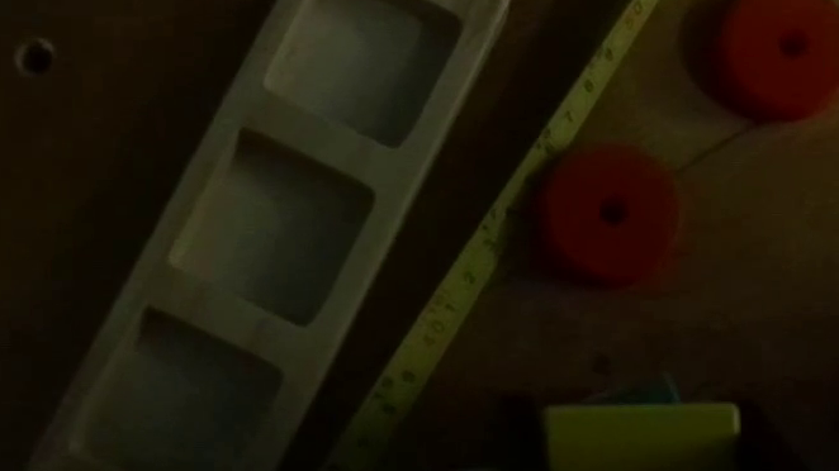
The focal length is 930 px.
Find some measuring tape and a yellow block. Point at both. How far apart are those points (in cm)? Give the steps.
Measuring tape: at (359, 448), depth ≈ 23.5 cm
Yellow block: at (645, 452), depth ≈ 15.1 cm
Offset in the image plane ≈ 5.7 cm
Depth offset = 23.5 - 15.1 = 8.4 cm
Distance = sqrt(offset in the image plane^2 + depth offset^2) = sqrt(5.7^2 + 8.4^2) = 10.2 cm
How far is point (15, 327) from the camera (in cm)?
24.0
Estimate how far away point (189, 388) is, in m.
0.235
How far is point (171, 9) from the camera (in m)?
0.251
